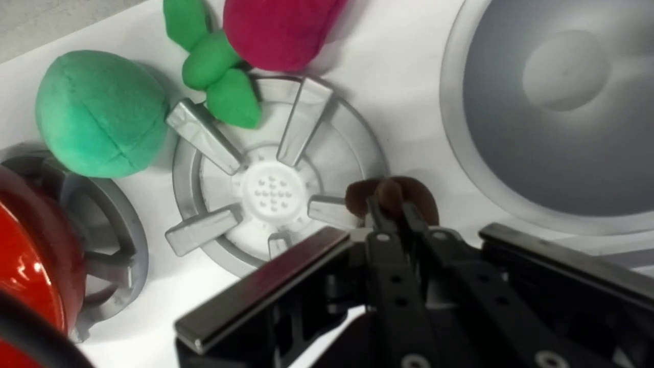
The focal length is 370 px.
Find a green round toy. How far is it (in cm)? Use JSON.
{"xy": [99, 115], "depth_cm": 17.6}
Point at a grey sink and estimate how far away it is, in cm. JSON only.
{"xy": [454, 101], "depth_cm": 19.4}
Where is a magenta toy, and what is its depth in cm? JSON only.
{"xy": [281, 31], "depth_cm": 16.6}
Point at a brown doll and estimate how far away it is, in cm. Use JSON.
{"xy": [422, 198], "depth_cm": 17.3}
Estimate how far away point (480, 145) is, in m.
0.199
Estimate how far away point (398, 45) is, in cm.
19.6
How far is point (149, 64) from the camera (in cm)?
22.6
